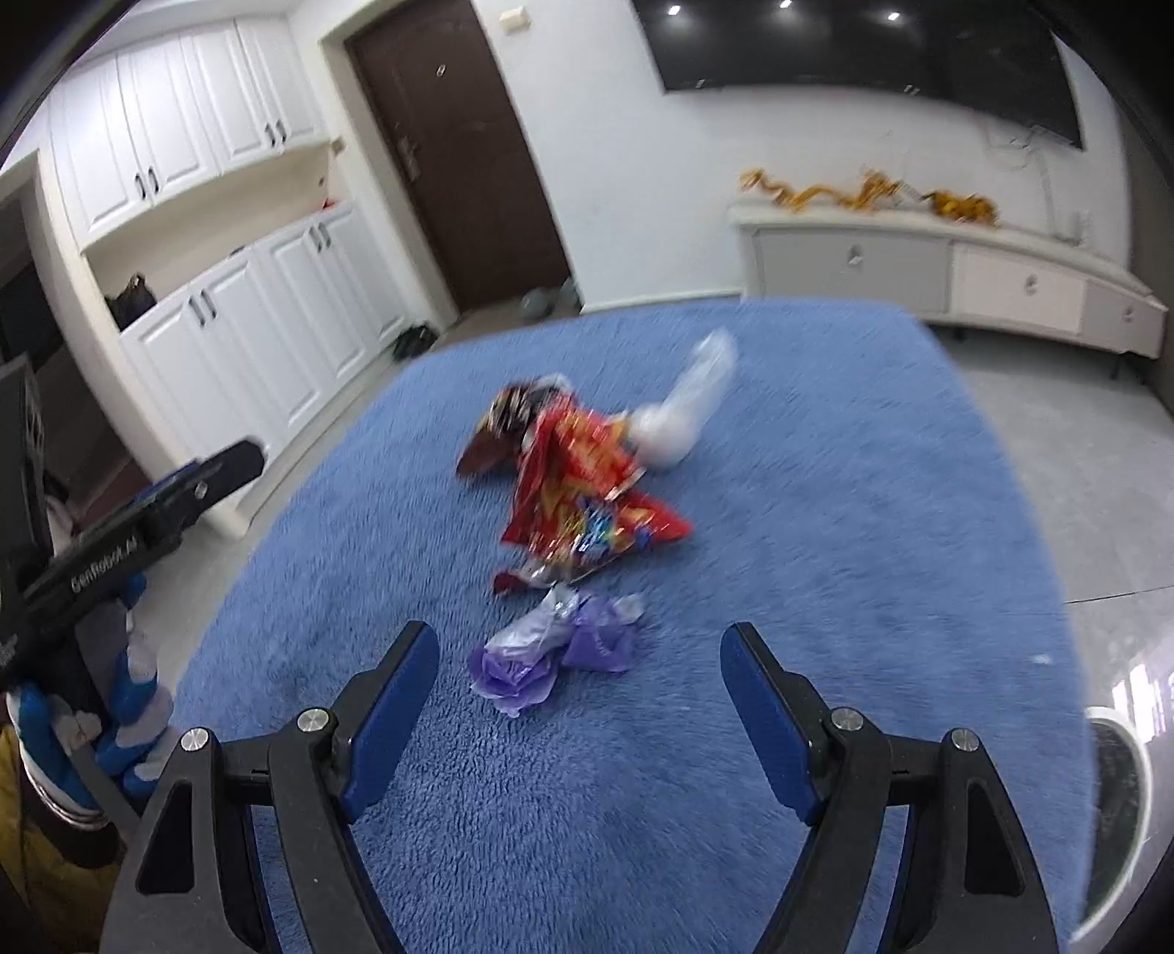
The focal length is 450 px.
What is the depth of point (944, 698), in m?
0.116
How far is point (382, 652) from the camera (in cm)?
21.3
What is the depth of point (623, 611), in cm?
18.4
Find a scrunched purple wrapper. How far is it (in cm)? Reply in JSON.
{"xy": [577, 630], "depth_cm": 16.4}
